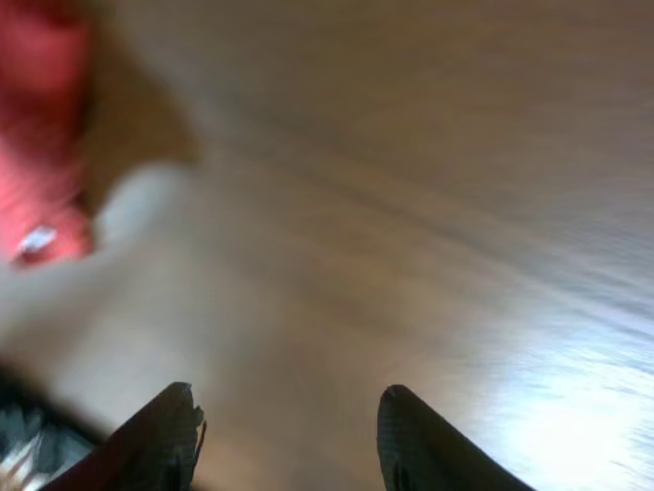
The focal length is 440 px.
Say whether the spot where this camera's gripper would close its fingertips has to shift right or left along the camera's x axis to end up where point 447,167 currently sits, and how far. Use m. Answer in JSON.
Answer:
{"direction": "right", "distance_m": 0.065}

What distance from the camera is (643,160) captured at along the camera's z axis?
0.183m

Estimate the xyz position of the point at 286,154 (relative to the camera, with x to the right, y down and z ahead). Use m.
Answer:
(-0.022, -0.049, 0.240)

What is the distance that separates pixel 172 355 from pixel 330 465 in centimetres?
15.0

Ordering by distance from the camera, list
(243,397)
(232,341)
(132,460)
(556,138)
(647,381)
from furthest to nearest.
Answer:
(243,397)
(232,341)
(647,381)
(556,138)
(132,460)

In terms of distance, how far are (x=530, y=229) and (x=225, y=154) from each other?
0.540 ft

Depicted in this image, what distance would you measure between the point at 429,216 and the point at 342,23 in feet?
0.327

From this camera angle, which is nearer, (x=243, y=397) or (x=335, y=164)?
(x=335, y=164)

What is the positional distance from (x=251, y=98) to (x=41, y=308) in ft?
1.056

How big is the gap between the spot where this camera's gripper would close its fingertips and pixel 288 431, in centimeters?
26.0

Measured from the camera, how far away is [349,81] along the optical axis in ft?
0.695

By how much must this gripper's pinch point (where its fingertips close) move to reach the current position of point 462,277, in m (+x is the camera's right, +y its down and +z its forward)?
(0.077, -0.018, 0.136)

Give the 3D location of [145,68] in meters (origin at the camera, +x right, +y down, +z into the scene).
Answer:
(-0.108, -0.104, 0.251)

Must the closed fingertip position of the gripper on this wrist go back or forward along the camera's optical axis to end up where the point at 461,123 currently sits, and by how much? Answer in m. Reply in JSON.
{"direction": "forward", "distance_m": 0.108}

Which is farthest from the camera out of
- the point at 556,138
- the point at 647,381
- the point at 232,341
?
the point at 232,341

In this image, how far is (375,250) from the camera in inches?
9.55

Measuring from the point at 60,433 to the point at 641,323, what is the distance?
0.524 meters

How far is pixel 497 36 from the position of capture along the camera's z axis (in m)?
0.184

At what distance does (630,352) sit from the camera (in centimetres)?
21.5

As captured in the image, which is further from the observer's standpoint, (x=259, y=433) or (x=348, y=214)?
(x=259, y=433)

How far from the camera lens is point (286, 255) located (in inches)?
10.50

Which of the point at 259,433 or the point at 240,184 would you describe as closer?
the point at 240,184

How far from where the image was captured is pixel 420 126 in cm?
20.9

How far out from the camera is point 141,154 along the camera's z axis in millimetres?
278

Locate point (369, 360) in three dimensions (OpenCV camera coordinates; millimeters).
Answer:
(26, 71, 275)

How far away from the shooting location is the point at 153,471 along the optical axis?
67 millimetres

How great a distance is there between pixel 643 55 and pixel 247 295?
231 millimetres
